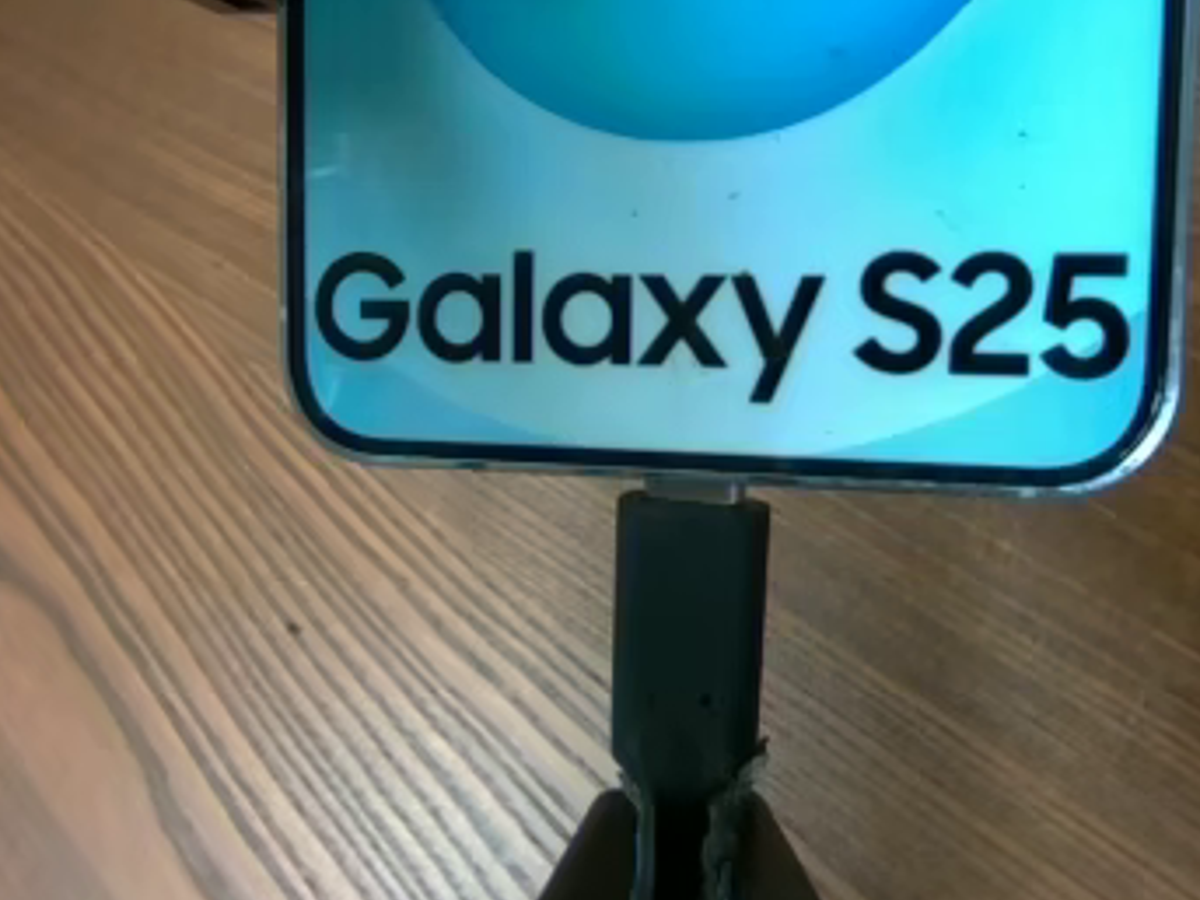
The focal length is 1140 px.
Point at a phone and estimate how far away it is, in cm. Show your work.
Position in the image: (739, 54)
Endpoints: (285, 143), (1187, 143)
Span in pixels = 1187 - 285 = 902 px
Actual span ≈ 6.8 cm
Distance from the camera = focal length × actual span / span in pixels = 1140 × 6.8 / 902 = 8.6 cm
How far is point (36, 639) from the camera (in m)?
0.36
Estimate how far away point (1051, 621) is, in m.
0.21
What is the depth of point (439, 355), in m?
0.09
